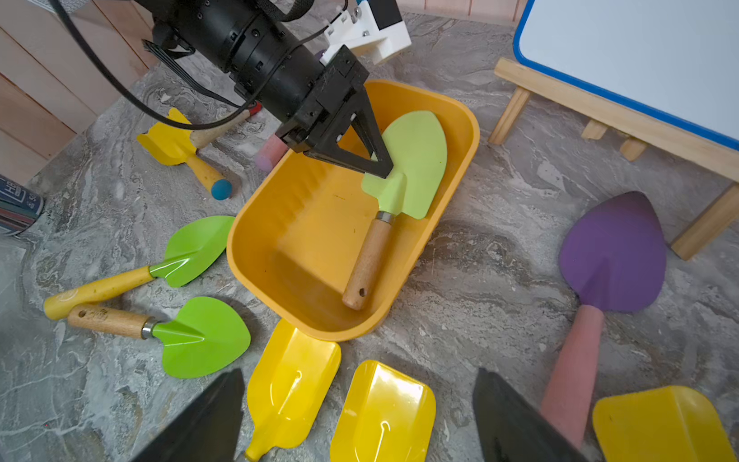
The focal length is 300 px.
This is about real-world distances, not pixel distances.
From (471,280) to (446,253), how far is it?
0.033 meters

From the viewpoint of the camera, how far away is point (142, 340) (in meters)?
0.318

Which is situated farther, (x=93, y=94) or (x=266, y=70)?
(x=93, y=94)

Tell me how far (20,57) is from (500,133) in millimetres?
743

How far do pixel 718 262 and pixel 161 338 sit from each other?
0.509m

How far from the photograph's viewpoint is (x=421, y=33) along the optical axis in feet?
1.507

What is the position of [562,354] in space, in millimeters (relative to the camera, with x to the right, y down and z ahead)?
(146, 86, 239)

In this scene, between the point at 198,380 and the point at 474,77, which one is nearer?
the point at 198,380

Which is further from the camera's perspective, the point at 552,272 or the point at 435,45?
the point at 435,45

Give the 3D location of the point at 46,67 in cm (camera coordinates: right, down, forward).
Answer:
(-55.6, -26.4, 49.0)

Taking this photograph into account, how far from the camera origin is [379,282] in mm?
299

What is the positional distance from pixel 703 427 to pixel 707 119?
0.192m

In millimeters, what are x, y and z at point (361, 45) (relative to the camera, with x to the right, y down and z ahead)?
(-7, -147, 250)

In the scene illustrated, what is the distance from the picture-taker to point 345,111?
234 millimetres

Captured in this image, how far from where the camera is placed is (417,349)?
0.272 meters

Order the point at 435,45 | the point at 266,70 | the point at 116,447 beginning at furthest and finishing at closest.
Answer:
the point at 435,45
the point at 116,447
the point at 266,70

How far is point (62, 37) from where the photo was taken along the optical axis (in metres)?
0.492

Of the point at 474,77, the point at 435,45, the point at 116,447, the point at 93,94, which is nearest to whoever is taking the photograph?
the point at 116,447

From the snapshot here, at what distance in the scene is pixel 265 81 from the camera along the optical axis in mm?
208

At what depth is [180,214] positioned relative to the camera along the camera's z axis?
38.5cm

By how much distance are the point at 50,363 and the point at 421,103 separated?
18.93 inches

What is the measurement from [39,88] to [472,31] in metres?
0.727

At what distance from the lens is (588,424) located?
23.3cm
